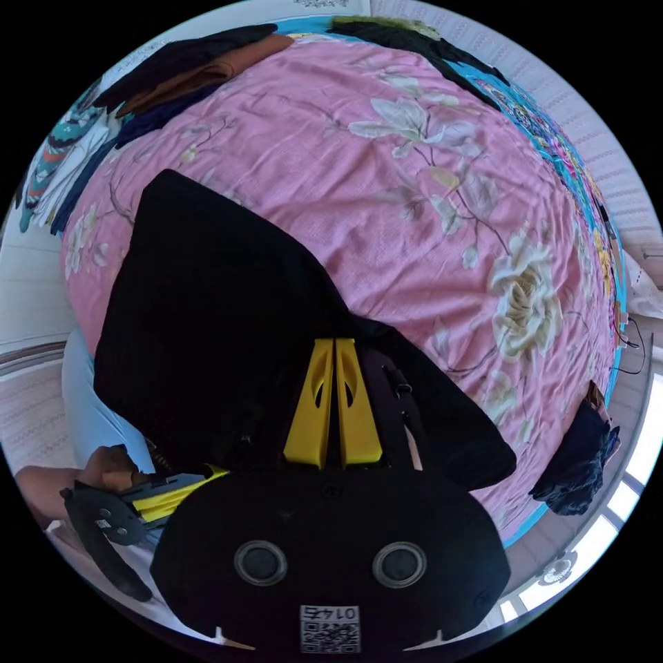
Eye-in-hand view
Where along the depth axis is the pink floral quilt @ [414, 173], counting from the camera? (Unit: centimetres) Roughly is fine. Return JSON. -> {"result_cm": 18}
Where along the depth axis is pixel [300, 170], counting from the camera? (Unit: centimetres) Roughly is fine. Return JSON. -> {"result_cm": 18}
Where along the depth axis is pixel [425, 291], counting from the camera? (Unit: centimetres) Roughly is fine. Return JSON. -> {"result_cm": 20}
